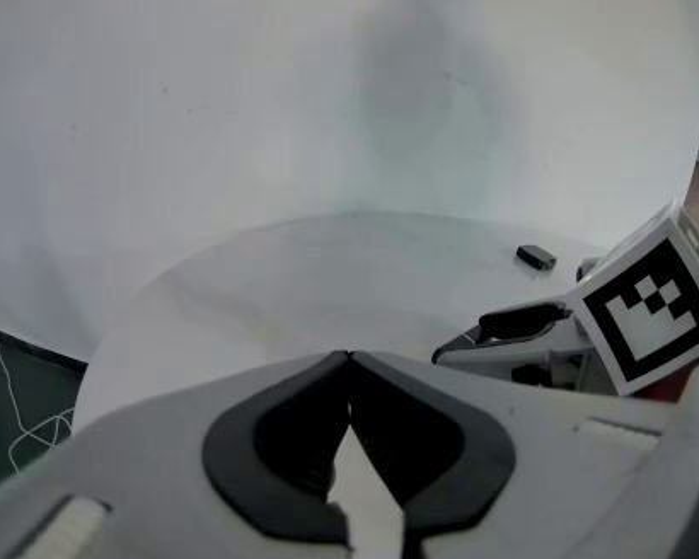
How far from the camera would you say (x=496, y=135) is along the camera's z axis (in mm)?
505

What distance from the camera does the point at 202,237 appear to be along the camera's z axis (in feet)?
1.762

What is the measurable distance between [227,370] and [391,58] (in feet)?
1.851

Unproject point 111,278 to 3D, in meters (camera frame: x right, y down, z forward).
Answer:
(-0.643, 0.023, 0.555)

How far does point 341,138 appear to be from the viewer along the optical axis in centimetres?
46.5

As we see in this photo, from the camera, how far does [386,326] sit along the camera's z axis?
26.5 centimetres

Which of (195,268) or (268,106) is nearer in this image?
(195,268)

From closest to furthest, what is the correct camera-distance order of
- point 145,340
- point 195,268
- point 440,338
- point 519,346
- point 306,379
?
point 306,379 → point 519,346 → point 145,340 → point 440,338 → point 195,268

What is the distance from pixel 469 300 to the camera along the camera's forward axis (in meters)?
0.322

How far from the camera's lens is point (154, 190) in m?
0.456

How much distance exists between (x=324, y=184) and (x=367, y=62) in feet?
0.872

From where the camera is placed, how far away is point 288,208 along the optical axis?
1.747ft

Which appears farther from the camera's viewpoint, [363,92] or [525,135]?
[525,135]

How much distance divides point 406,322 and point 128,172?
62.2 centimetres

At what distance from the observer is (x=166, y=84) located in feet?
1.122

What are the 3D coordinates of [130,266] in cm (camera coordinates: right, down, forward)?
(-56.4, -1.3, 54.7)

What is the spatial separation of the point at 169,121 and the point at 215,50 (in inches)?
6.64

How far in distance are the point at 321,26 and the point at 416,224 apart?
44.1 centimetres

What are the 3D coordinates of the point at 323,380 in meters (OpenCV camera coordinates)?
(-0.009, 0.037, 0.091)

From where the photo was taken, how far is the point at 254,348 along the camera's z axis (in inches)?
8.51

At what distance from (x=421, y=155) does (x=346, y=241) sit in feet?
0.927

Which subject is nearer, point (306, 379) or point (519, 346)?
point (306, 379)

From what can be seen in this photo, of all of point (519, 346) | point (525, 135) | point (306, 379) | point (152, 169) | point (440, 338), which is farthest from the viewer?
point (525, 135)
